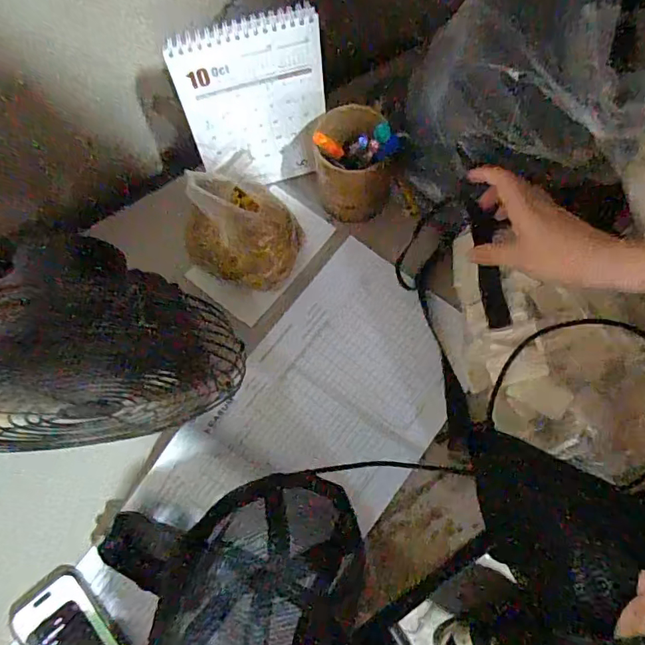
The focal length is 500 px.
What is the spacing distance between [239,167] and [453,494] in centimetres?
42.7

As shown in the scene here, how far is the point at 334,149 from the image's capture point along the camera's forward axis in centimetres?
51.6

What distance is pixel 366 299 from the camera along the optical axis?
563 millimetres

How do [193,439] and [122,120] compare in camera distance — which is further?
[122,120]

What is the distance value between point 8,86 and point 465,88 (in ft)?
1.447

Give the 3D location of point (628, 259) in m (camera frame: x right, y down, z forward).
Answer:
(0.237, -0.048, 0.376)

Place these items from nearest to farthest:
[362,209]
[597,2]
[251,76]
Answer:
[597,2] < [251,76] < [362,209]

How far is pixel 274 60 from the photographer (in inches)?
18.88

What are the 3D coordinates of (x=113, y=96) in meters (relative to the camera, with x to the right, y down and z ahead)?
(-0.225, -0.244, 0.559)

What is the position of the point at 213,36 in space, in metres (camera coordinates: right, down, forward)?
(-0.095, -0.248, 0.449)

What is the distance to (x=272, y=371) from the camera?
537 mm

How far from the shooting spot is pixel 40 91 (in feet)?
1.720

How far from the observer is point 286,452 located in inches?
20.01

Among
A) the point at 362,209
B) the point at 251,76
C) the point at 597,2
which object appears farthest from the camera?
the point at 362,209

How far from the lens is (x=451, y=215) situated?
53.4 centimetres

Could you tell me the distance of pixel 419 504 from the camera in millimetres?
500

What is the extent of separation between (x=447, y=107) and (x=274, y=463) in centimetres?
38.8

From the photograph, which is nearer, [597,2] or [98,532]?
[597,2]

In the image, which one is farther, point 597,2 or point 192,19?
point 192,19

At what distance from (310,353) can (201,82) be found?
0.284 m

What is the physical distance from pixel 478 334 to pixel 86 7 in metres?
0.484

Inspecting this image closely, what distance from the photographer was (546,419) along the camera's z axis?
1.539ft

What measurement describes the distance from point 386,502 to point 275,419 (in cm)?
14.3
